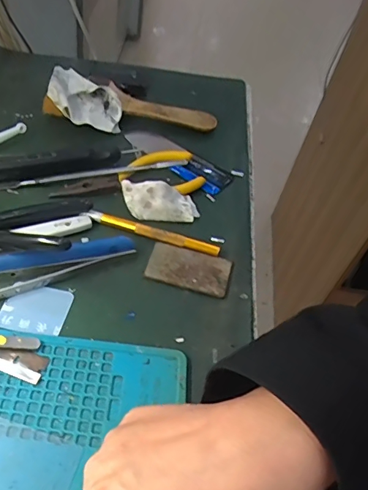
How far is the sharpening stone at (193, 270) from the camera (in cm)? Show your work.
Edges: (148, 259), (229, 281)
True size: about 6.2 cm
Size in the image = sqrt((229 - 148)^2 + (281 - 259)^2) = 84 px
Focal length: about 450 px
Distance from the camera = focal length * true size / size in the image = 450 * 6.2 / 84 = 33.2 cm
